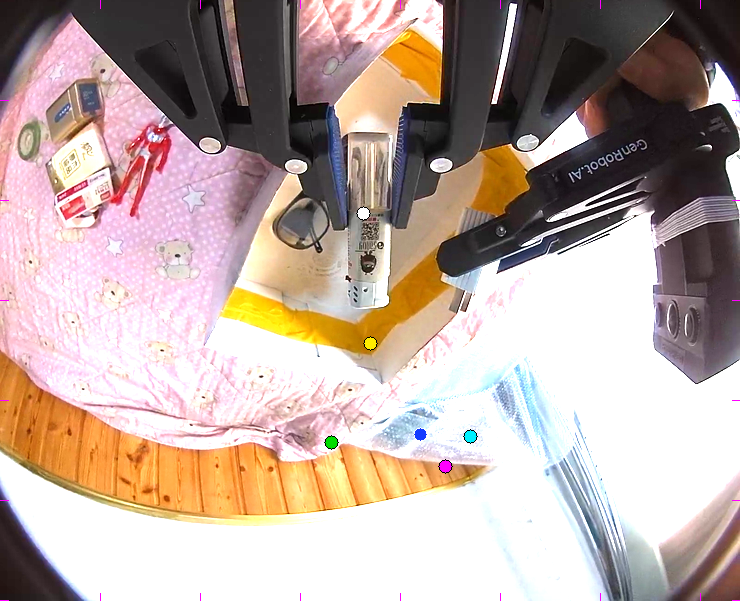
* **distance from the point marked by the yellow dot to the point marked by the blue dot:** 436 millimeters
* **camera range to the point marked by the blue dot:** 680 millimeters
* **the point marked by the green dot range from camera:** 601 millimeters
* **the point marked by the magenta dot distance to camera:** 807 millimeters
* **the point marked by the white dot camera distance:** 117 millimeters
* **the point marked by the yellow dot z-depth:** 392 millimeters
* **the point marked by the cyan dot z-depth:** 745 millimeters
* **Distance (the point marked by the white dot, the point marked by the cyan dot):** 832 millimeters
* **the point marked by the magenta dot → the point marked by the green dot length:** 455 millimeters
